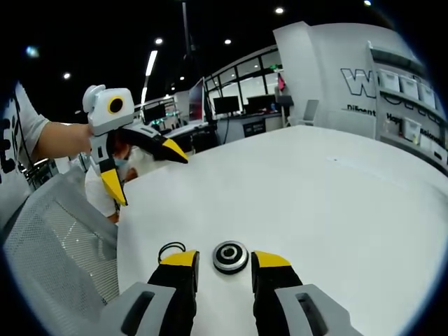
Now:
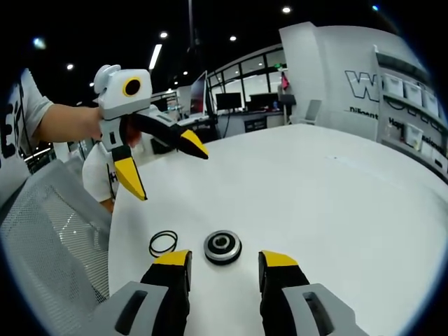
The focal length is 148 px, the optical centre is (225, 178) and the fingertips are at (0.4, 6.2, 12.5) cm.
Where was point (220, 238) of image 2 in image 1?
[228, 248]
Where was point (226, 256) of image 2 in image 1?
[234, 266]
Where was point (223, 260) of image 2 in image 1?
[231, 270]
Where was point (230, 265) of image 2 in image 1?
[238, 274]
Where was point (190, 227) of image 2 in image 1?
[196, 237]
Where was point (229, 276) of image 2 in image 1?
[238, 284]
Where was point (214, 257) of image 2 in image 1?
[223, 267]
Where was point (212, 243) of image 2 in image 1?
[220, 254]
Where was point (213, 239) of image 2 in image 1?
[221, 250]
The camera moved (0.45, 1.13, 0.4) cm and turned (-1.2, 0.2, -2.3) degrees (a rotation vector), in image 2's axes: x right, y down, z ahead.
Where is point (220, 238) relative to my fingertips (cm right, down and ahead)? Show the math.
Match in image 1: (228, 248)
Lens distortion: small
Corrected for the turn = (228, 248) rotated by (1.2, -0.2, 2.3) degrees = (225, 244)
Parallax in y = 244 - 238 = 6 px, too small to triangulate
Depth: about 16.0 cm
Right of the camera: about -0.5 cm
Down from the camera: about 6.9 cm
From the fingertips = (right, down, depth) - fingertips = (-0.5, 6.9, 16.0) - (0.4, 6.2, 12.5) = (-0.9, 0.7, 3.5) cm
Between the fingers? no
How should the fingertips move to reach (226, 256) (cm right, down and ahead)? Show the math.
Match in image 1: (234, 266)
Lens distortion: too large to triangulate
Depth: about 14.0 cm
Right of the camera: about 0.1 cm
Down from the camera: about 8.1 cm
From the fingertips = (right, down, depth) - fingertips = (0.1, 8.1, 14.0) - (0.4, 6.2, 12.5) = (-0.3, 1.9, 1.5) cm
Between the fingers? no
